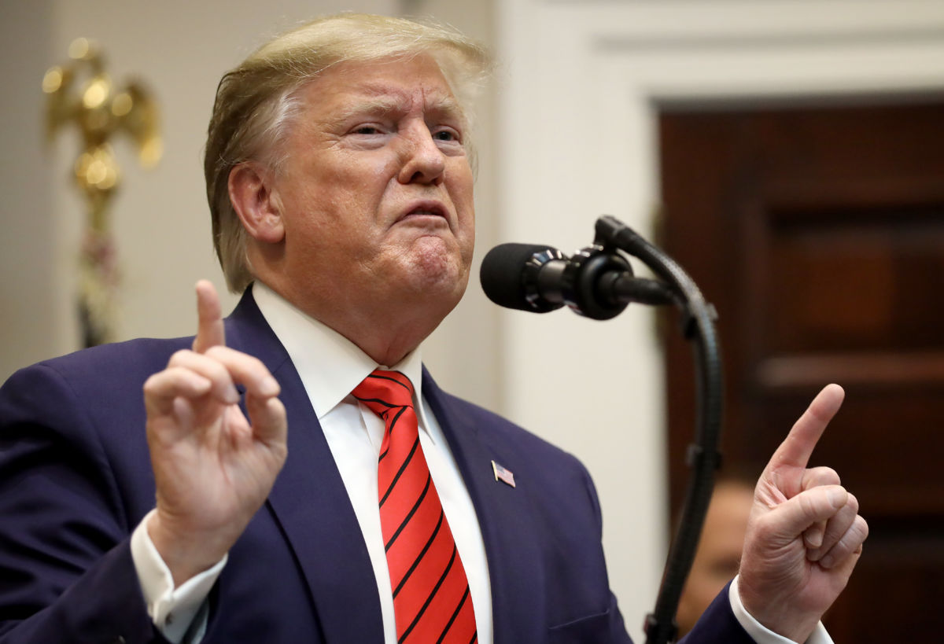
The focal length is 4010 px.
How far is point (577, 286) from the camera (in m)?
2.729
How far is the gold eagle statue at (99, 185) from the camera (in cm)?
362.3
